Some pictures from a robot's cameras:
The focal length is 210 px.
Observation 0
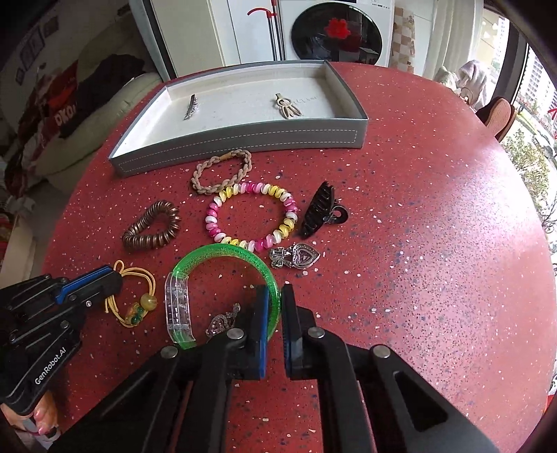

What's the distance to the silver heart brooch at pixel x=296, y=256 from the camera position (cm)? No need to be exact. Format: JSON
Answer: {"answer_cm": 14}
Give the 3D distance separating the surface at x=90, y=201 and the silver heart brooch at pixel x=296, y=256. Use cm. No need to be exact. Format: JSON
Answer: {"answer_cm": 30}
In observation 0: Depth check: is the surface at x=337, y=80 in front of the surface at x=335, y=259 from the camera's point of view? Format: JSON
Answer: {"answer": false}
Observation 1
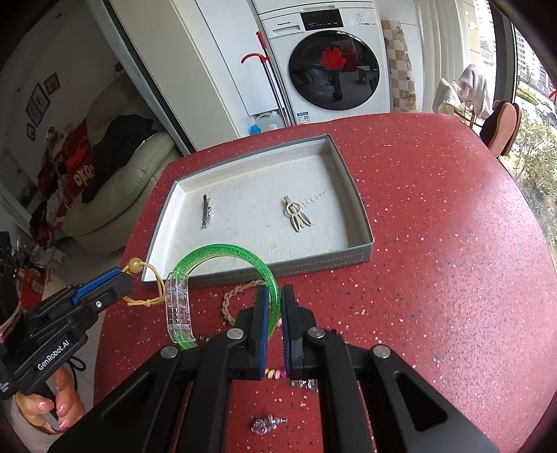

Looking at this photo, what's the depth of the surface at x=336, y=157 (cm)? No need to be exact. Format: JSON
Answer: {"answer_cm": 29}
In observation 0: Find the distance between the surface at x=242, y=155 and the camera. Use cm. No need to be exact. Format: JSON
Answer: {"answer_cm": 20}
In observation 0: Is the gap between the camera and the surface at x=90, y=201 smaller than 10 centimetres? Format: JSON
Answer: {"answer": false}
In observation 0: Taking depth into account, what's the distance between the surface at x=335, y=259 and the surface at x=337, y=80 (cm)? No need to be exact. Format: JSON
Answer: {"answer_cm": 25}
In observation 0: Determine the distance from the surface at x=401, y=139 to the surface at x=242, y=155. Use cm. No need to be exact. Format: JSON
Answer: {"answer_cm": 18}
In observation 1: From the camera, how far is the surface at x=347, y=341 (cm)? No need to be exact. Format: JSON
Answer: {"answer_cm": 18}
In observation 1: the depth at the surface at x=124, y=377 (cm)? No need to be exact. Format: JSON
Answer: {"answer_cm": 21}
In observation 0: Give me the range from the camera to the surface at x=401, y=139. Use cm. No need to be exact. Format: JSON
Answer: {"answer_cm": 20}
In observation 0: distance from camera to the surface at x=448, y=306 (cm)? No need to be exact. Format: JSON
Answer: {"answer_cm": 11}
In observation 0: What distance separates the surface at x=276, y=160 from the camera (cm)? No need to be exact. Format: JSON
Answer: {"answer_cm": 19}
